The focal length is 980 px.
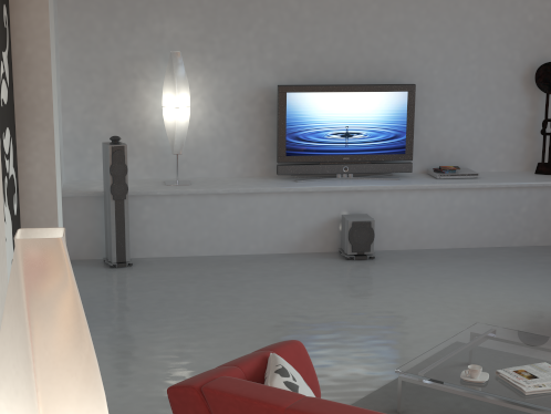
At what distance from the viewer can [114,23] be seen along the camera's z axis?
30.6ft

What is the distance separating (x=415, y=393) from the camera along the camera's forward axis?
19.5 ft

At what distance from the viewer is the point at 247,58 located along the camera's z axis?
9.58 meters

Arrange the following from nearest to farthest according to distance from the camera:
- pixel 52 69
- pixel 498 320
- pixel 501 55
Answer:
pixel 52 69
pixel 498 320
pixel 501 55

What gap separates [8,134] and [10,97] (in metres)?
0.25

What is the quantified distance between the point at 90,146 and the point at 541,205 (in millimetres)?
4457

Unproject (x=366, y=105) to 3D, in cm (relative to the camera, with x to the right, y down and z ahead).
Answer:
(89, -98, 962)

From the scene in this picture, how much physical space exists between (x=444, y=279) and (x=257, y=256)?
181 cm

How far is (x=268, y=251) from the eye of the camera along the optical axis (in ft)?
30.8

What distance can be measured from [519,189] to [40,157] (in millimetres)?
5733

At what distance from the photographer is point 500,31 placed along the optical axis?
9.94m

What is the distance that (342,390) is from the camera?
6.03 m

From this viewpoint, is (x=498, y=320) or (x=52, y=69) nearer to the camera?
(x=52, y=69)

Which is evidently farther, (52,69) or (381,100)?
(381,100)

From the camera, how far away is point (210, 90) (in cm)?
959

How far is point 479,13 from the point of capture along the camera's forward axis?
9.86 m

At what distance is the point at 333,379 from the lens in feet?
20.4

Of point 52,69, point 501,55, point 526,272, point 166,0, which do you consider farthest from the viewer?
point 501,55

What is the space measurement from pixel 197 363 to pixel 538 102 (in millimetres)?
5319

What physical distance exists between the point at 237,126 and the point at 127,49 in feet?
4.25

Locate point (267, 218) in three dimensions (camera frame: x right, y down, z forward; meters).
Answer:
(-0.08, 0.11, 9.31)

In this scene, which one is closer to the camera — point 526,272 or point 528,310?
point 528,310

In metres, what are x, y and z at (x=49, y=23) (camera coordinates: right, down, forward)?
(-1.17, -0.95, 5.10)
